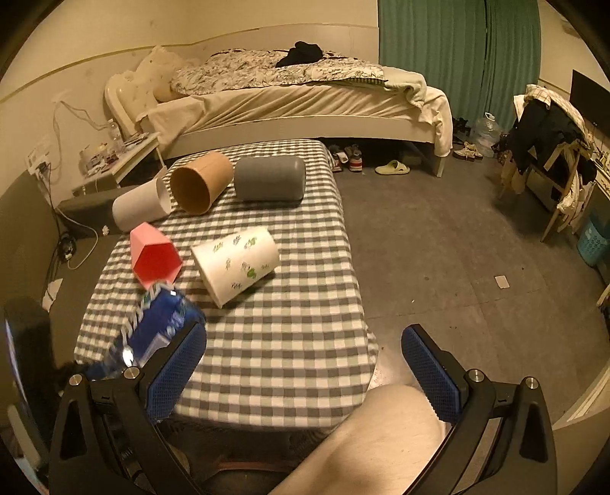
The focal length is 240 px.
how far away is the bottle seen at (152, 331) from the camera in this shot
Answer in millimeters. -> Approximately 159 mm
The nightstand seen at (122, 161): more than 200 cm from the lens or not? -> No
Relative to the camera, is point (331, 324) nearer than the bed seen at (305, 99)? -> Yes
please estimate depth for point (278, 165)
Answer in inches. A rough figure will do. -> Approximately 13 in
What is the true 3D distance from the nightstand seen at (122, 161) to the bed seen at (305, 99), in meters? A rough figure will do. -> Approximately 0.98 m
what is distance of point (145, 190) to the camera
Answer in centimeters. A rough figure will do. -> Approximately 31 cm
